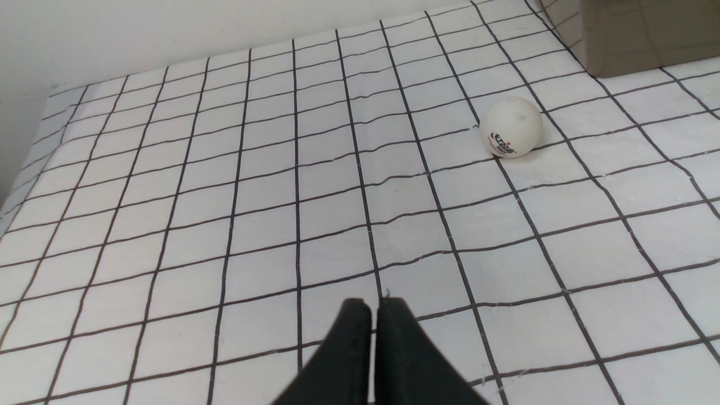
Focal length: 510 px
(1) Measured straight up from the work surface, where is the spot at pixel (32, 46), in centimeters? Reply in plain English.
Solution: The spot at pixel (32, 46) is 5.0 cm above the work surface.
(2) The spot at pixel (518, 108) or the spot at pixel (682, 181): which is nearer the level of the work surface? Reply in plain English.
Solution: The one that's lower is the spot at pixel (682, 181).
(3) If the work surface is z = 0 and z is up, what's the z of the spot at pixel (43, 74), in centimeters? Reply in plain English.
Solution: The spot at pixel (43, 74) is 1.8 cm above the work surface.
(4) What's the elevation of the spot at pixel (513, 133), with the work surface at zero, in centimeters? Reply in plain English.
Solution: Measured up from the work surface, the spot at pixel (513, 133) is at 2.6 cm.
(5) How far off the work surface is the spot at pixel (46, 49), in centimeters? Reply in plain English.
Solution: The spot at pixel (46, 49) is 4.4 cm above the work surface.
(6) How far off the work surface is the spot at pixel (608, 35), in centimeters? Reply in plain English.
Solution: Measured up from the work surface, the spot at pixel (608, 35) is at 4.1 cm.
